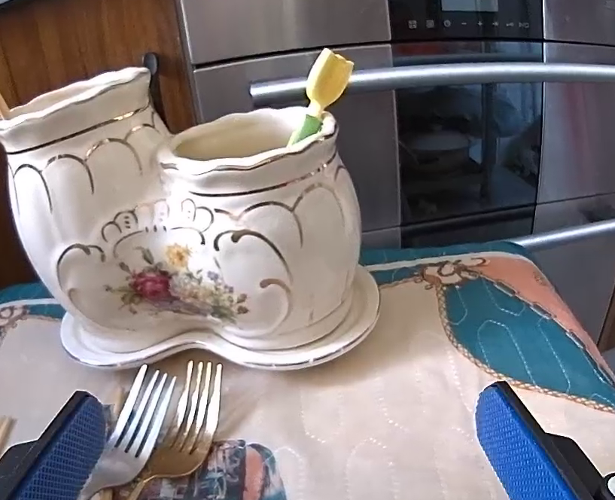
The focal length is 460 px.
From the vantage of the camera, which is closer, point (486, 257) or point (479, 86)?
point (486, 257)

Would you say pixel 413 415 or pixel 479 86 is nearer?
pixel 413 415

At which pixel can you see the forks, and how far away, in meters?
(183, 451), 0.194 meters

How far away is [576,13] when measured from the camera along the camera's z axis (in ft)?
1.430

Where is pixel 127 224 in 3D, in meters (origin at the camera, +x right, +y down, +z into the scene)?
(-0.078, -0.011, 0.191)

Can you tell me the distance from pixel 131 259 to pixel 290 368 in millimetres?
89

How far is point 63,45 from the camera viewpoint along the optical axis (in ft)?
1.248

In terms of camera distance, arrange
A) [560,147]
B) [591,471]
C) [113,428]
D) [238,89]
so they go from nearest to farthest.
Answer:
[591,471] → [113,428] → [238,89] → [560,147]

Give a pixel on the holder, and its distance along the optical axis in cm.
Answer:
(172, 226), 19.2 cm

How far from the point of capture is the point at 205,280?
0.641 ft

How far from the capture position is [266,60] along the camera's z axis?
0.425 metres

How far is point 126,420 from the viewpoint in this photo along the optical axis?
207mm

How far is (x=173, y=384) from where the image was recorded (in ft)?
0.755

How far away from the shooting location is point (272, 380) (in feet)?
0.753

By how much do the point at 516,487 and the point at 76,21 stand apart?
1.578 feet

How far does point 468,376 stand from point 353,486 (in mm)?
81

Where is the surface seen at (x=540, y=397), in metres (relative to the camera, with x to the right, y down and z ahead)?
(0.111, 0.069, 0.192)

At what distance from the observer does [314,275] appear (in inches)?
7.81

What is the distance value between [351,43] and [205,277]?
33.4 cm
